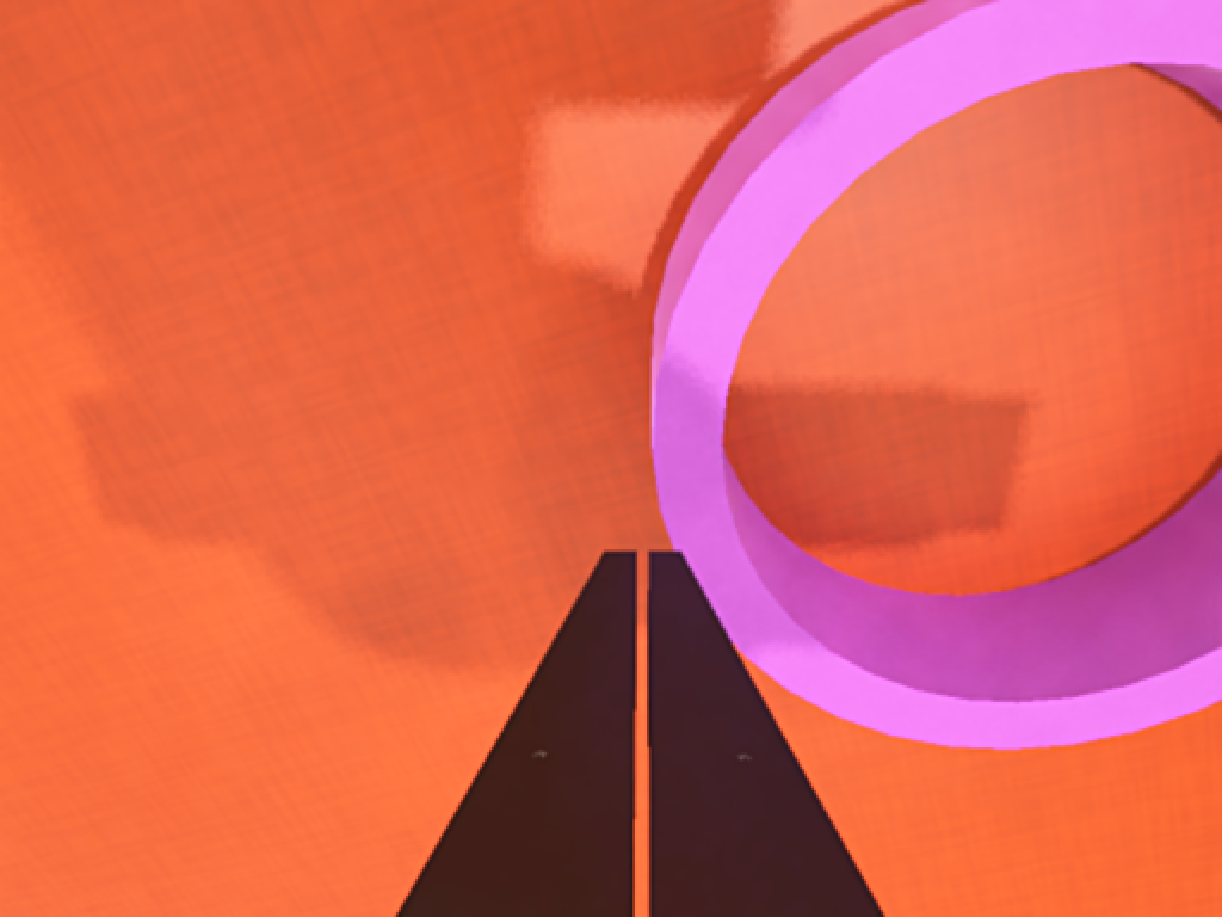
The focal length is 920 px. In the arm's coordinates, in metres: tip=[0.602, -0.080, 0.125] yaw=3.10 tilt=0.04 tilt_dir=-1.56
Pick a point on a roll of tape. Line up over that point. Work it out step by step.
Roll of tape: pixel (836, 624)
Where the gripper would land: (643, 436)
Error right in the picture ≈ 0.026 m
Error up in the picture ≈ -0.020 m
Picture right, in the arm's axes = (cos(yaw), sin(yaw)) = (cos(3.10), sin(3.10)) = (-0.999, 0.042)
Picture up, in the arm's axes = (-sin(yaw), cos(yaw)) = (-0.042, -0.999)
Move = error right × picture right + error up × picture up = 0.026 × (-0.999, 0.042) + (-0.020) × (-0.042, -0.999) = (-0.025, 0.021) m
New position = tip + move = (0.602, -0.080) + (-0.025, 0.021) = (0.577, -0.059) m
Length of the move = √((-0.025)² + 0.021²) = 0.033 m
Lined up already (within 0.02 m)? 0.033 ≥ 0.02, so no
